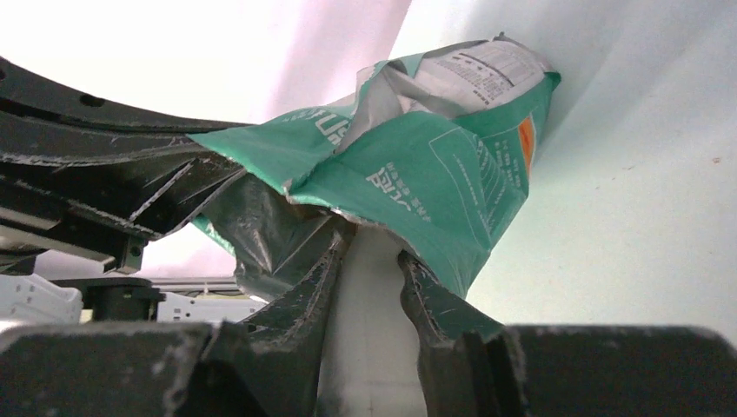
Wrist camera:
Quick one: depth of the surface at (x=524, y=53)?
The surface at (x=524, y=53) sits about 36.3 centimetres away.
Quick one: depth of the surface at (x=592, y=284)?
The surface at (x=592, y=284) sits about 34.3 centimetres away.
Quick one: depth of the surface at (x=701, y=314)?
The surface at (x=701, y=314) sits about 27.2 centimetres away.
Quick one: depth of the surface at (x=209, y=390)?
The surface at (x=209, y=390) sits about 3.7 centimetres away.
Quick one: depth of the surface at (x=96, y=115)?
The surface at (x=96, y=115) sits about 16.9 centimetres away.
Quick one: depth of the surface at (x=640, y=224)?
The surface at (x=640, y=224) sits about 31.2 centimetres away.
